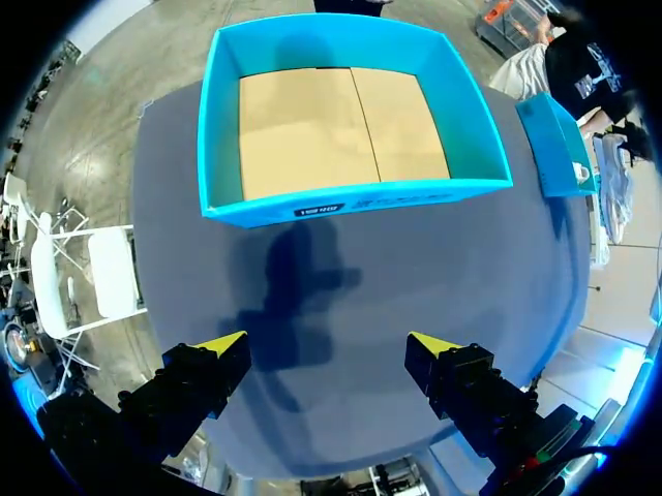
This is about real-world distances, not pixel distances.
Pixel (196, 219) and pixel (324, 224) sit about 20.5 centimetres from each other.
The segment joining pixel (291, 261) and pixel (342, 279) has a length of 8.2 centimetres.
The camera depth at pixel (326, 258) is 32.5 centimetres.
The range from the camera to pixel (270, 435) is 33.0 centimetres.
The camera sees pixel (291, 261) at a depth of 31.9 centimetres.
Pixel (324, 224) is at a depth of 32.1 centimetres.
